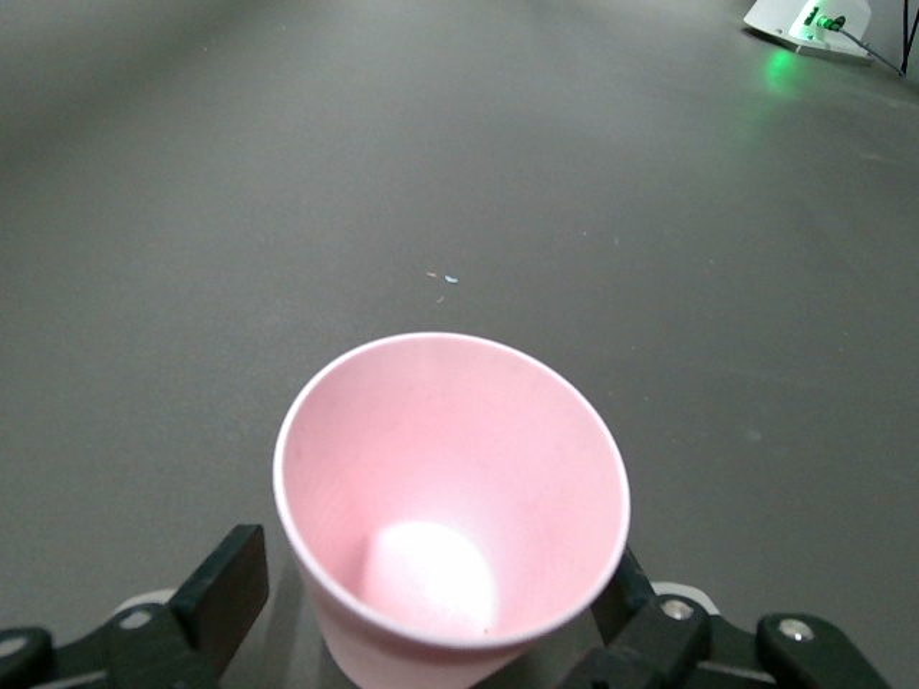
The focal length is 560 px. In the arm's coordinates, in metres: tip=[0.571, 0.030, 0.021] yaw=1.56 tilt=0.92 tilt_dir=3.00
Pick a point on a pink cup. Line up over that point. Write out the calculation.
Pink cup: at (453, 495)
Spot straight below the gripper: (426, 569)
Error right in the picture ≈ 0.005 m
Error up in the picture ≈ 0.015 m
Picture right, in the arm's axes = (cos(yaw), sin(yaw)) = (cos(1.56), sin(1.56)) = (0.011, 1.000)
Picture up, in the arm's axes = (-sin(yaw), cos(yaw)) = (-1.000, 0.011)
Move = error right * picture right + error up * picture up = 0.005 * (0.011, 1.000) + 0.015 * (-1.000, 0.011) = (-0.015, 0.005) m
Goal = tip + move = (0.571, 0.030) + (-0.015, 0.005) = (0.556, 0.035) m
Length of the move = sqrt((-0.015)^2 + 0.005^2) = 0.016 m
Lined up already (within 0.02 m)? 0.016 < 0.02, so yes
